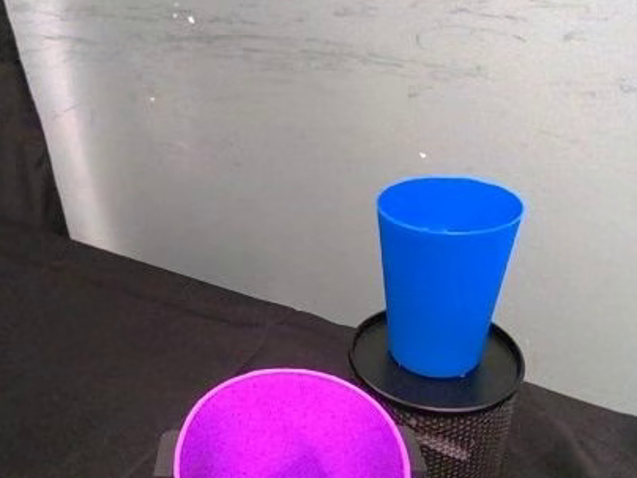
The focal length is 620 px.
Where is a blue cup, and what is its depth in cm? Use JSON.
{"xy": [426, 268], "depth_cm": 26.2}
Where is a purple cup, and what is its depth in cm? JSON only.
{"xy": [290, 463], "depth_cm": 16.7}
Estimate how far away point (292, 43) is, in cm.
73.3
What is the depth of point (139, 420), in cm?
41.7
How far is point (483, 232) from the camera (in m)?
0.249
